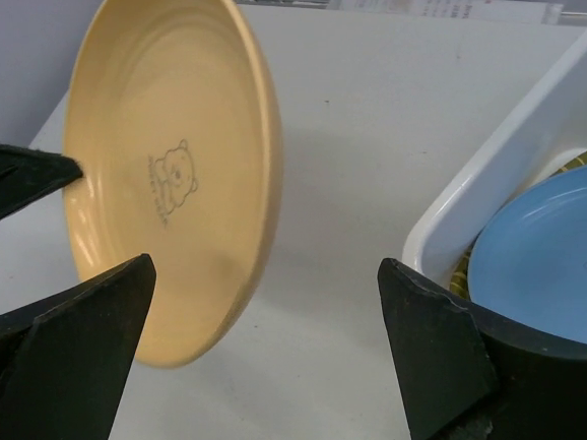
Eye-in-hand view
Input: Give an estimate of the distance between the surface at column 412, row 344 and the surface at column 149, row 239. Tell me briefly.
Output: Around 0.169 metres.
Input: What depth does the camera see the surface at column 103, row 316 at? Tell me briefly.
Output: Looks like 0.107 metres.
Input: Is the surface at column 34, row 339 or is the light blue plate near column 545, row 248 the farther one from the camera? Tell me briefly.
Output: It would be the light blue plate near column 545, row 248.
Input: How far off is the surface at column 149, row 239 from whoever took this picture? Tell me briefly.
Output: 0.231 metres from the camera.
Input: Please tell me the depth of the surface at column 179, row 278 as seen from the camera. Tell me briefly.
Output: Maybe 0.209 metres.
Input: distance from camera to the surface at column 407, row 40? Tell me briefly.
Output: The surface at column 407, row 40 sits about 0.546 metres away.
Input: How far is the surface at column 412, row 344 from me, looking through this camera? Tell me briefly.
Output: 0.112 metres, roughly.
